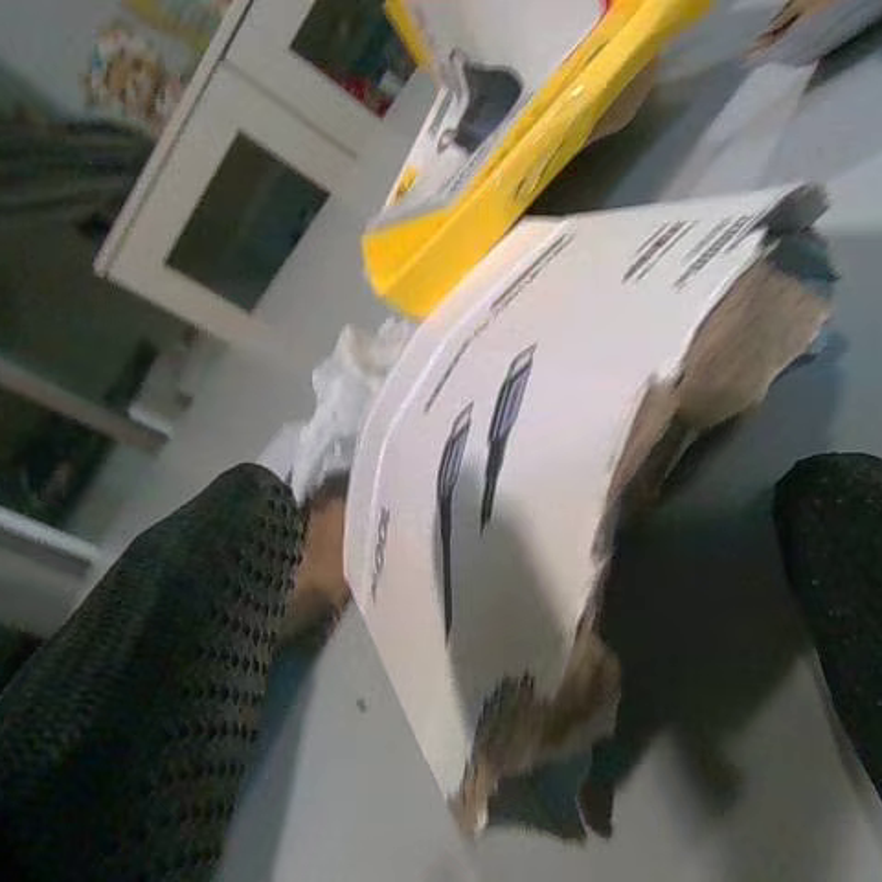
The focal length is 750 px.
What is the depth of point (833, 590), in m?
0.080
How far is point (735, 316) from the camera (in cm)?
9.0
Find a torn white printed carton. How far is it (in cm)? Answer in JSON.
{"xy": [566, 462], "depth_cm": 8.9}
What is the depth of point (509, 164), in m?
0.170
